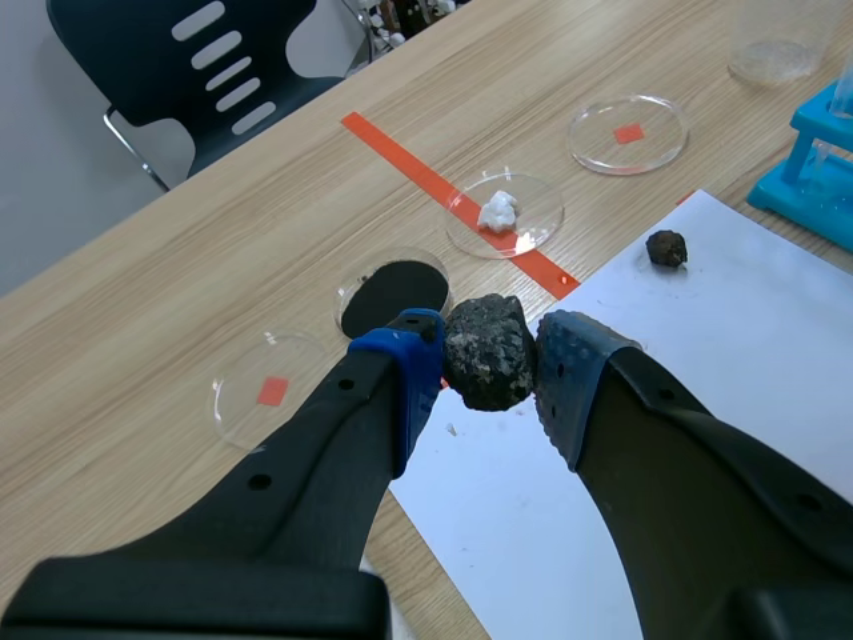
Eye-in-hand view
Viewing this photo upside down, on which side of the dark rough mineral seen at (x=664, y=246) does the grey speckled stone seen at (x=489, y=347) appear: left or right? right
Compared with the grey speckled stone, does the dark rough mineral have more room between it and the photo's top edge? no
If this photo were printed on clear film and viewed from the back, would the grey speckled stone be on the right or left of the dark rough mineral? right
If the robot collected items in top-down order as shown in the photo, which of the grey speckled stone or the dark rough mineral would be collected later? the grey speckled stone
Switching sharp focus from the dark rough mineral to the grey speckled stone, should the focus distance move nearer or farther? nearer
